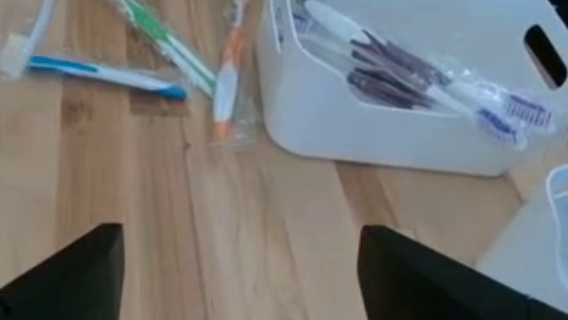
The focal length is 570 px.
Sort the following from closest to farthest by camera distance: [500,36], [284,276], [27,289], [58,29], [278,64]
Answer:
[27,289]
[284,276]
[278,64]
[58,29]
[500,36]

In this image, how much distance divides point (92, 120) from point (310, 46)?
160 mm

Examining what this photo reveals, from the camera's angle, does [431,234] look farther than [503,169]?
No

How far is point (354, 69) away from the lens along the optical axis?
15.46 inches

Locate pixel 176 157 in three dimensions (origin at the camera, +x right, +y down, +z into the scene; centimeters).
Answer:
(-6.6, -0.2, 34.6)

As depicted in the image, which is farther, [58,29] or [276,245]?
[58,29]

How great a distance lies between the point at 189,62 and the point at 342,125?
0.393ft

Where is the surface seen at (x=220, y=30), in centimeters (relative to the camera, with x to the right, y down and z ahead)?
(-4.9, -9.9, 43.4)

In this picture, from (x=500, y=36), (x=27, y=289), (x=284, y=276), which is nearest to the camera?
(x=27, y=289)

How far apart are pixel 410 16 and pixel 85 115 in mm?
256

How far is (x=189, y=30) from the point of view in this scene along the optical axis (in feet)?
1.390

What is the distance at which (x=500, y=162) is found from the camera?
1.318 ft

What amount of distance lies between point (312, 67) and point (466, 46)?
0.202 meters

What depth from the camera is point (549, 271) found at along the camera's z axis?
30.4 centimetres

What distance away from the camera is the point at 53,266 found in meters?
0.080

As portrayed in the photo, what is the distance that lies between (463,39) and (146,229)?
11.79 inches

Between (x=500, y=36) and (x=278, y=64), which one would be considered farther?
(x=500, y=36)

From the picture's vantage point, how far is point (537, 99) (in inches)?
14.30

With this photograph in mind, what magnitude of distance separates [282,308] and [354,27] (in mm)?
197

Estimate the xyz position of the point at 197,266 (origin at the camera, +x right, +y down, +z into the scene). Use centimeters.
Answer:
(-4.7, 5.7, 30.4)

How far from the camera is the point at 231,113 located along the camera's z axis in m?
0.376

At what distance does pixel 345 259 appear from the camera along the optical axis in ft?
1.112

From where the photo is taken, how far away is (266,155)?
1.212 feet
